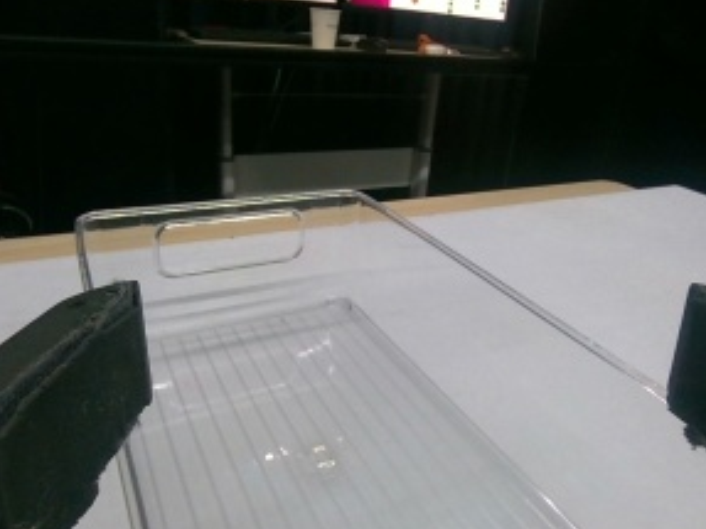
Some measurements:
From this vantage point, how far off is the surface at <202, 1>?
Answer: Approx. 4.9 feet
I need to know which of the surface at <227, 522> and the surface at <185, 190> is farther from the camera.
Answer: The surface at <185, 190>
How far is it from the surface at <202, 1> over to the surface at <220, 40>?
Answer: Approx. 0.9 feet
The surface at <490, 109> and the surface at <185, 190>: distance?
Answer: Approx. 4.1 feet
